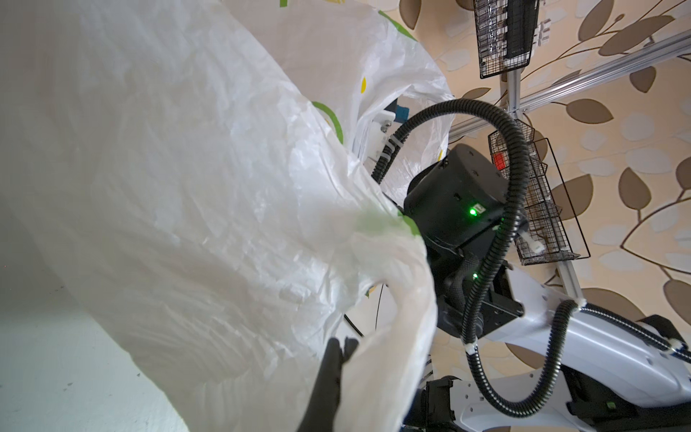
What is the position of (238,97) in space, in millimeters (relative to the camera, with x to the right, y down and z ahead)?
(-33, -34, 74)

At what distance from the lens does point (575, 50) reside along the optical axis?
2.193ft

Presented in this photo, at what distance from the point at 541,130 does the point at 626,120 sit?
0.188 m

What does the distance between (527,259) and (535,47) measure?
47.3 cm

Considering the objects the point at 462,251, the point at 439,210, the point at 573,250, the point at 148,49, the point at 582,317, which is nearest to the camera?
the point at 148,49

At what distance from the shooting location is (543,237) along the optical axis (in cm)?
65.5

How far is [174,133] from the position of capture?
7.5 cm

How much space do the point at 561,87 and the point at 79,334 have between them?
1.155m

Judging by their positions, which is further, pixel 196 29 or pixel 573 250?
pixel 573 250

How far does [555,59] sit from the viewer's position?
0.693 m

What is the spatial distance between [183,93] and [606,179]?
3.227 ft

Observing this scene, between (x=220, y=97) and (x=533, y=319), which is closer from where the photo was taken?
(x=220, y=97)

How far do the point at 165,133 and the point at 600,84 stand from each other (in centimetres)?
111.7

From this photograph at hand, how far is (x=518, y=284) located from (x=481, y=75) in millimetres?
479

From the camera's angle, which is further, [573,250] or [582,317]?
[573,250]

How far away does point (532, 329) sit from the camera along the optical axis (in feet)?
0.693

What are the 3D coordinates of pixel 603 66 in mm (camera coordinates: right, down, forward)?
(767, -416, 712)

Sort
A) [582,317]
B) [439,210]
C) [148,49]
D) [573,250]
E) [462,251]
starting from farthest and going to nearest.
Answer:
[573,250] > [582,317] > [462,251] > [439,210] > [148,49]

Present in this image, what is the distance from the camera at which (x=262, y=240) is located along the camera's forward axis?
93mm

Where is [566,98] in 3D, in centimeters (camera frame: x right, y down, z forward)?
(70.8, -35.0, 76.6)

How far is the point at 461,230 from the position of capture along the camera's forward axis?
166mm

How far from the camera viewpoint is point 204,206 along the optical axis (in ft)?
0.277

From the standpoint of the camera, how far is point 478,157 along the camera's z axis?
17.9cm
